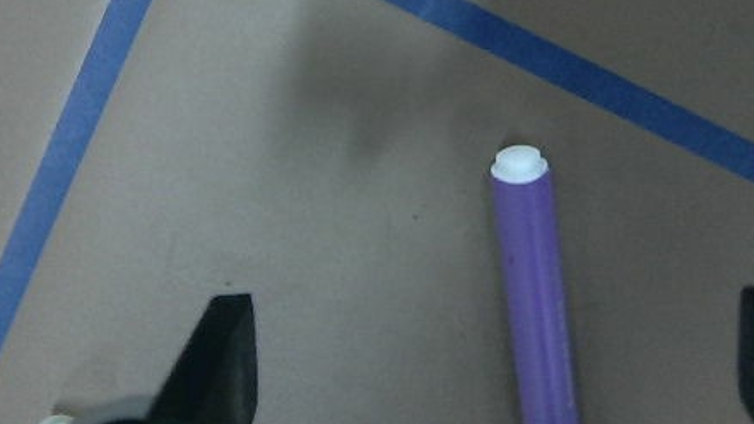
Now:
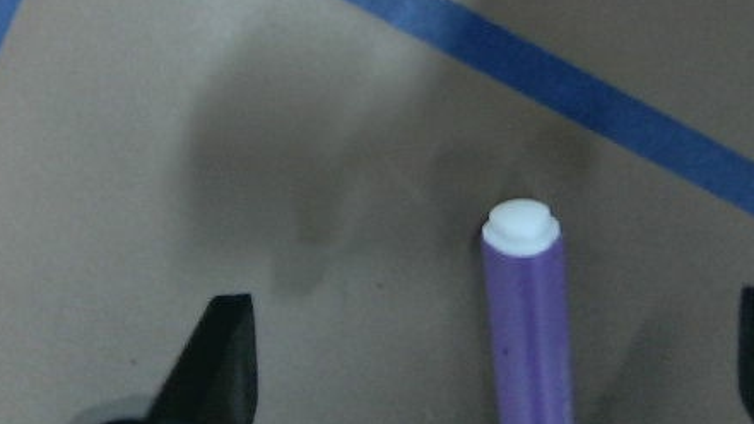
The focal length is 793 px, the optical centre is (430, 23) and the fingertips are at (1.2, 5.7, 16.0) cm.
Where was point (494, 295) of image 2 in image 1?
[501, 217]
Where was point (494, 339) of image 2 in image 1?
[503, 251]
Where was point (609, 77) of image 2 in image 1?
[581, 52]
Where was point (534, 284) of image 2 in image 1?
[531, 210]
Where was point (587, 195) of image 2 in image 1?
[569, 142]
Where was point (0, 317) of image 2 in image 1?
[128, 250]
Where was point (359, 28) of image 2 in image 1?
[394, 20]
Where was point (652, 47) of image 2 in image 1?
[616, 25]
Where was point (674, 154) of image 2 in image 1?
[633, 109]
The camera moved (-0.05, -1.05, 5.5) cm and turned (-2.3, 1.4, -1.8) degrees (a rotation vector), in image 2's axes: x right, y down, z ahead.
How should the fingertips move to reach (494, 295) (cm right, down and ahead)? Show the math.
Same point in image 1: (501, 217)
Lens distortion: small
With the camera's turn undone = (501, 217) rotated by (2.3, -1.4, 1.8) degrees = (475, 185)
Shift in y = 185 - 295 = -110 px
Pixels from centre = 185 - 23 = 162 px
Depth = (focal length × move down - pixels from centre × move ahead) / shift = (793 × (-1.05) - 162 × 5.5) / (-110) = (-832.65 - 891) / (-110) = -1723.65 / (-110) = 15.7 cm
Right of the camera = (x - centre x) × depth / focal length = (494 - 430) × 15.7 / 793 = 1.3 cm
Down from the camera = (y - centre y) × depth / focal length = (295 - 23) × 15.7 / 793 = 5.4 cm
Offset = (right, down, depth) - fingertips = (1.3, 5.4, 15.7) - (1.2, 5.7, 16.0) = (0.1, -0.3, -0.3) cm
Between the fingers? yes
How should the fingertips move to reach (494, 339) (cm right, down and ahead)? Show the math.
Same point in image 1: (503, 251)
Lens distortion: small
With the camera's turn undone = (503, 251) rotated by (2.3, -1.4, 1.8) degrees = (476, 218)
Shift in y = 218 - 339 = -121 px
Pixels from centre = 218 - 23 = 195 px
Depth = (focal length × move down - pixels from centre × move ahead) / shift = (793 × (-1.05) - 195 × 5.5) / (-121) = (-832.65 - 1072.5) / (-121) = -1905.15 / (-121) = 15.7 cm
Right of the camera = (x - centre x) × depth / focal length = (494 - 430) × 15.7 / 793 = 1.3 cm
Down from the camera = (y - centre y) × depth / focal length = (339 - 23) × 15.7 / 793 = 6.3 cm
Offset = (right, down, depth) - fingertips = (1.3, 6.3, 15.7) - (1.2, 5.7, 16.0) = (0.1, 0.6, -0.3) cm
Between the fingers? yes
